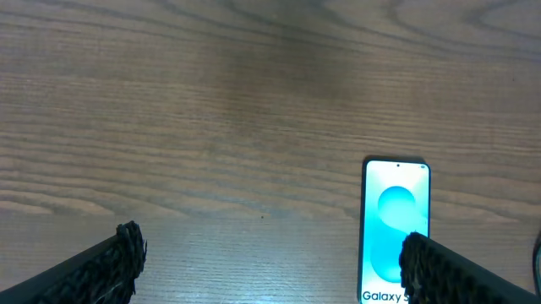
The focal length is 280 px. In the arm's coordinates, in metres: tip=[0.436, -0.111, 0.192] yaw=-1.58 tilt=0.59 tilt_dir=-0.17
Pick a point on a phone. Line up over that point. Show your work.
Phone: at (395, 193)
Spot straight below the gripper: (251, 206)
Gap right in the picture: about 0.155 m
Gap up in the picture: about 0.014 m
Picture right, in the arm's axes = (cos(yaw), sin(yaw)) = (cos(-1.58), sin(-1.58)) = (-0.009, -1.000)
Picture up, in the arm's axes = (-sin(yaw), cos(yaw)) = (1.000, -0.009)
Move = gap right * picture right + gap up * picture up = 0.155 * (-0.009, -1.000) + 0.014 * (1.000, -0.009) = (0.013, -0.155) m
Goal = tip + move = (0.436, -0.111) + (0.013, -0.155) = (0.449, -0.266) m
Distance to move = sqrt(0.013^2 + (-0.155)^2) = 0.156 m
Lined up to begin with (within 0.02 m)? 0.156 >= 0.02, so no
